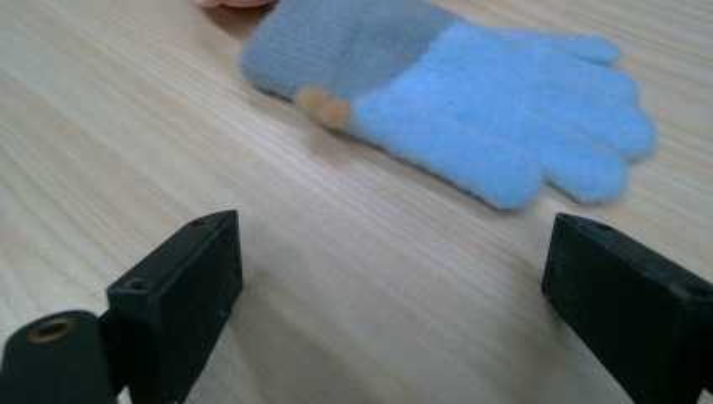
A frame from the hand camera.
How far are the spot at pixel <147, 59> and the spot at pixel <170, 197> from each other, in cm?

6.9 cm

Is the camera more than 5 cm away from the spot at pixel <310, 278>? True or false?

True

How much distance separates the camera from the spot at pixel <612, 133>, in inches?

4.8 in

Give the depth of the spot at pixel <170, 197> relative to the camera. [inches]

4.6 in

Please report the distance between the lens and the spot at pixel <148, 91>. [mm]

138 mm

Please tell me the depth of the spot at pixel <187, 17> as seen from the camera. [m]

0.159 m

